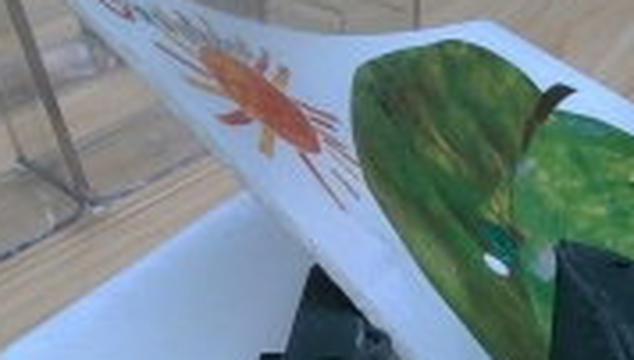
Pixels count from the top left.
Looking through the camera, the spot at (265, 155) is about 10.2 centimetres away.
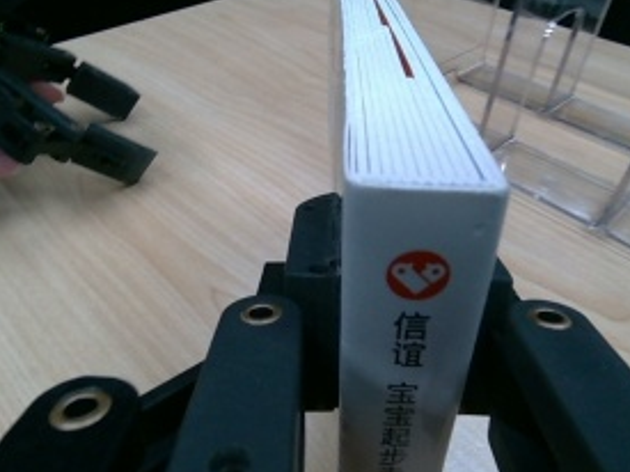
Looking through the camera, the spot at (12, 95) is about 23.2 centimetres away.
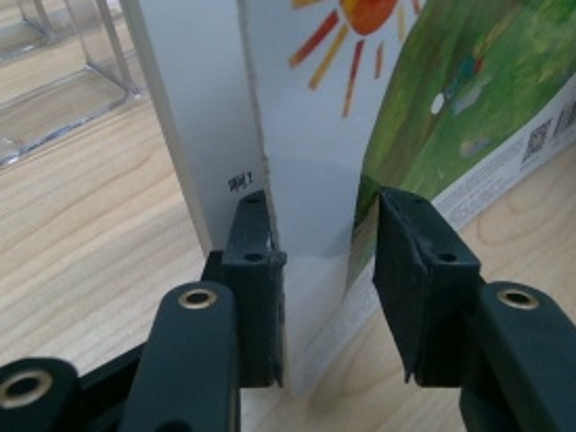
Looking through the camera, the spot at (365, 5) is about 7.8 centimetres away.
